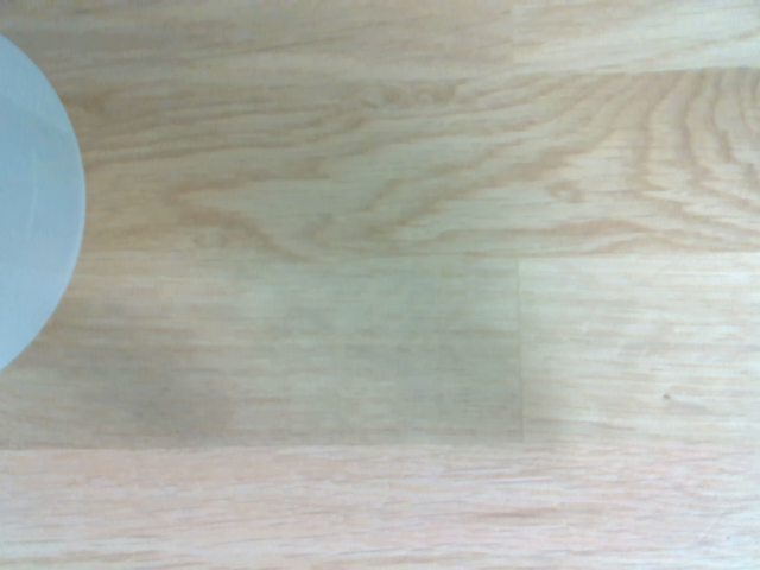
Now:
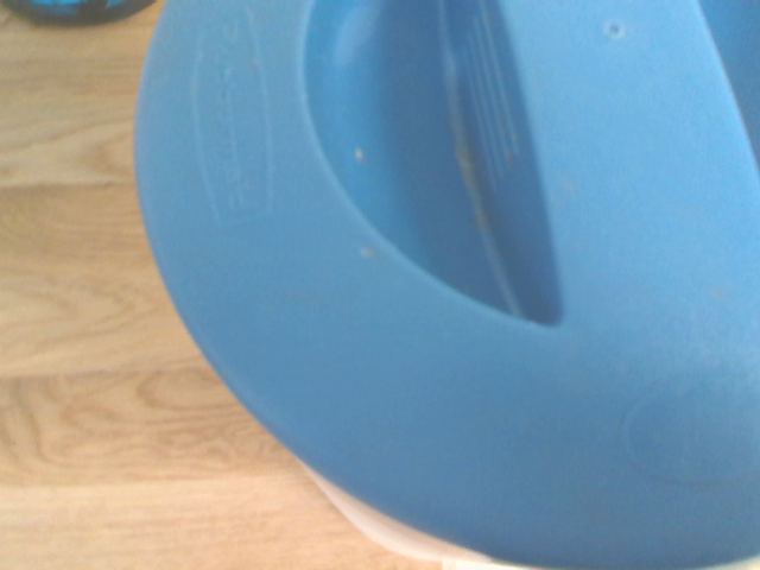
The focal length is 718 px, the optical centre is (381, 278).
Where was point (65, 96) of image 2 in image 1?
out of view
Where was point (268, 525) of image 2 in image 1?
out of view
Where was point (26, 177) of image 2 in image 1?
out of view
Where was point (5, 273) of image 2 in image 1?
out of view
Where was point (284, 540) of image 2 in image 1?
out of view
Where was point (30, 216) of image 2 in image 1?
out of view
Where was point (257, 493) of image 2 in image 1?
out of view
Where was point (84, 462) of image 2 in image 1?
out of view
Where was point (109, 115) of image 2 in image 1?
out of view
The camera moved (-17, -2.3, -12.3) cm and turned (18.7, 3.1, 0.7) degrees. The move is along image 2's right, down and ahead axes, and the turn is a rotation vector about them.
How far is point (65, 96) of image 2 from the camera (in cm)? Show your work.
In image 1: out of view, so can't triangulate
Depth ≈ 39.0 cm
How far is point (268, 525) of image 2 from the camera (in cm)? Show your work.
In image 1: out of view, so can't triangulate
Depth ≈ 31.1 cm
